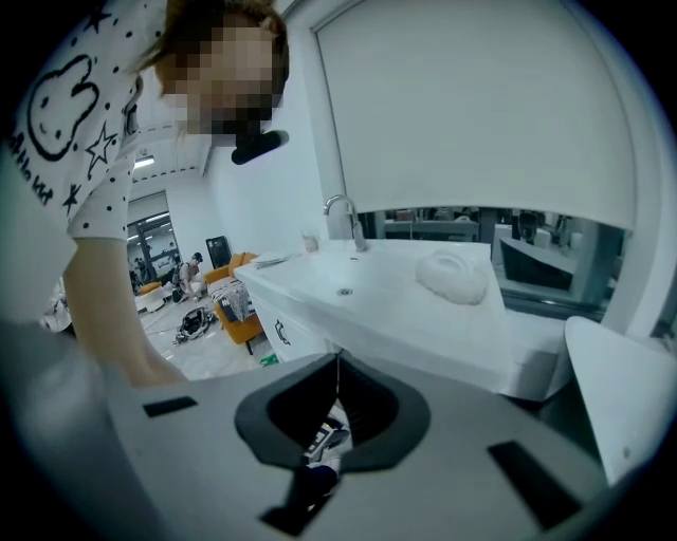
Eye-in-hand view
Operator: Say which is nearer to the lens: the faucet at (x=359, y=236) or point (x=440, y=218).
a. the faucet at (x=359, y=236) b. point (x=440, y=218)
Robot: a. the faucet at (x=359, y=236)
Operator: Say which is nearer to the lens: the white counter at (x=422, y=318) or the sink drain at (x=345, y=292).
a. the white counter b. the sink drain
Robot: a. the white counter
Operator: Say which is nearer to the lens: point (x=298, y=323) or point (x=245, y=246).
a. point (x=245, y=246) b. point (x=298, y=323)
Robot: b. point (x=298, y=323)
